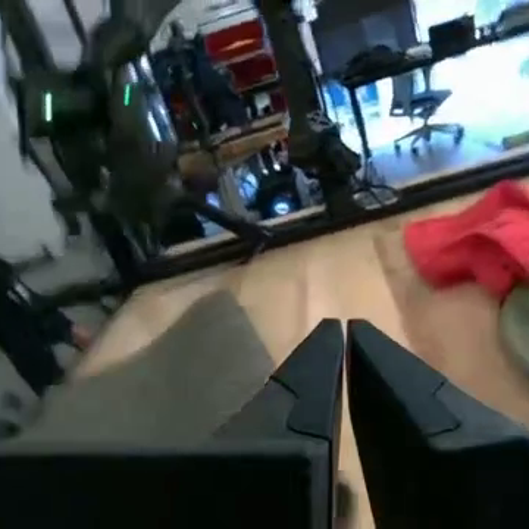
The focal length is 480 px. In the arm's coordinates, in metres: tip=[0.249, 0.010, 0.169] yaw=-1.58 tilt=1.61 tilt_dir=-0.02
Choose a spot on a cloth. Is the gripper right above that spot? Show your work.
Cloth: pixel (476, 244)
Where the gripper would land: below the image
Gap right in the image: about 0.123 m
Gap up in the image: about 0.348 m
Image right, in the arm's axes = (cos(yaw), sin(yaw)) = (cos(-1.58), sin(-1.58)) = (-0.009, -1.000)
Image up, in the arm's axes = (-sin(yaw), cos(yaw)) = (1.000, -0.009)
Move = gap right * image right + gap up * image up = 0.123 * (-0.009, -1.000) + 0.348 * (1.000, -0.009) = (0.347, -0.126) m
New position = tip + move = (0.249, 0.010) + (0.347, -0.126) = (0.596, -0.116) m
Distance to move = sqrt(0.347^2 + (-0.126)^2) = 0.369 m
Lined up (within 0.02 m)? 0.369 >= 0.02, so no
